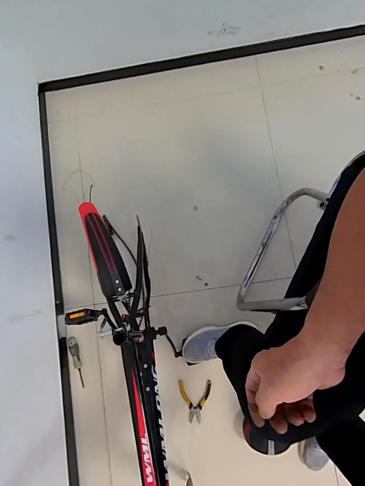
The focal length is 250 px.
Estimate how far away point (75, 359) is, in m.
0.960
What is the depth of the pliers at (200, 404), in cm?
94.5
